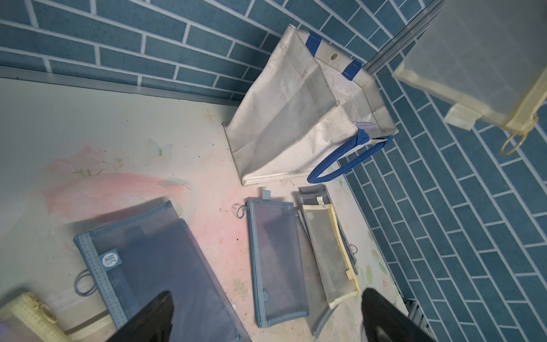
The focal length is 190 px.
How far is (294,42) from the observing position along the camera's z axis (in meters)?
0.296

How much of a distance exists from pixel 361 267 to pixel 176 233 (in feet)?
1.725

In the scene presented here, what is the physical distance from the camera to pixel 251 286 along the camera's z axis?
13.94 inches

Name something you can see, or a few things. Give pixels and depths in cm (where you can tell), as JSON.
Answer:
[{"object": "raised pouch", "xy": [473, 59]}, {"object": "bag", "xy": [283, 118], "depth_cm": 34.7}]

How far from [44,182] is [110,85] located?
0.194m

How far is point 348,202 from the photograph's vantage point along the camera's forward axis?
0.666 metres

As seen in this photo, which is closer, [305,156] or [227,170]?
[305,156]

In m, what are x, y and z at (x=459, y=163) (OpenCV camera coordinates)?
(0.545, -0.053, 0.541)

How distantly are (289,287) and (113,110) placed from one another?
448 mm

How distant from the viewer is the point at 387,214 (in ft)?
2.301

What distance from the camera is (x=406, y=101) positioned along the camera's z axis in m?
0.606

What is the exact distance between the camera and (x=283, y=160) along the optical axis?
15.14 inches

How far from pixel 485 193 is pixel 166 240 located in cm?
77.5

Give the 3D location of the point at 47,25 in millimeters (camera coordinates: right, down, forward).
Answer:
(-301, -204, 263)

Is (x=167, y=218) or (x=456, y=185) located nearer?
(x=167, y=218)

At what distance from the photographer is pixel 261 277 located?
0.363 meters

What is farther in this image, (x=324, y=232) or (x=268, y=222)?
(x=324, y=232)

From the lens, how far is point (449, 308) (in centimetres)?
61.4
